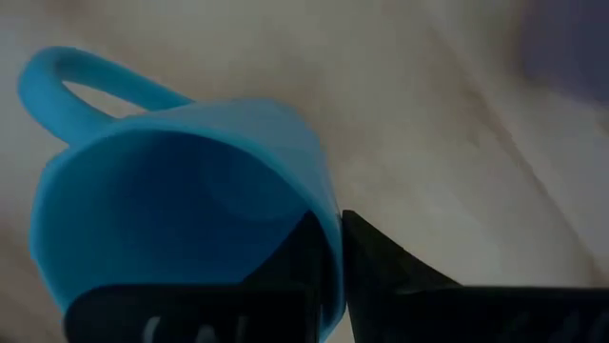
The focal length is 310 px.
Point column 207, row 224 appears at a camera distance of 16 cm.
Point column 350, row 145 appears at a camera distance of 18 cm.
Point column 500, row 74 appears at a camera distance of 17 cm.
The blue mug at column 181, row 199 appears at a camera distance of 15 cm.
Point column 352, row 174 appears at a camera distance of 18 cm.
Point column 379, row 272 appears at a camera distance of 7 cm.
